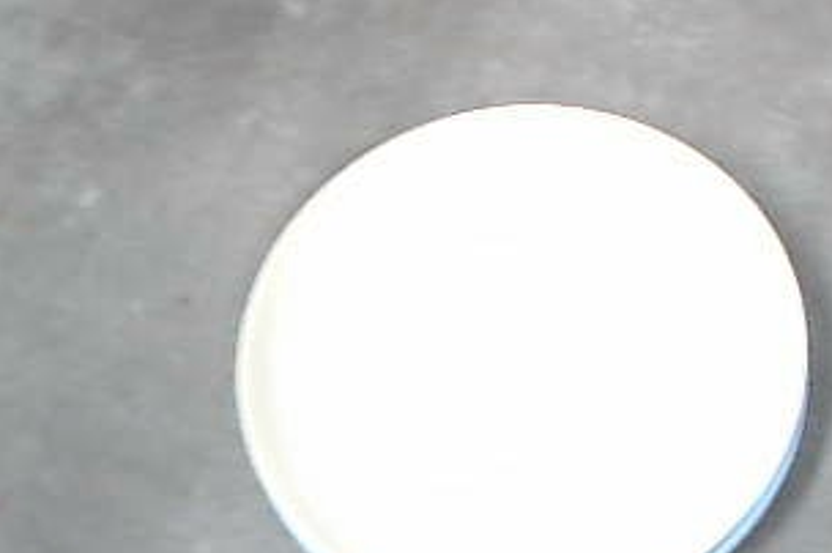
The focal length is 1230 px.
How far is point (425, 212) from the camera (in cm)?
50.1
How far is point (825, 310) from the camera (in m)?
0.463
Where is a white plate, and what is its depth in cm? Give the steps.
Pixel: (524, 349)
Endpoints: (236, 369), (806, 369)
Apparent span = 806 - 236 = 570 px
Real span ~ 20.9 cm
Distance = focal length * real span / apparent span = 1230 * 20.9 / 570 = 45.1 cm
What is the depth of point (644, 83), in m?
0.535
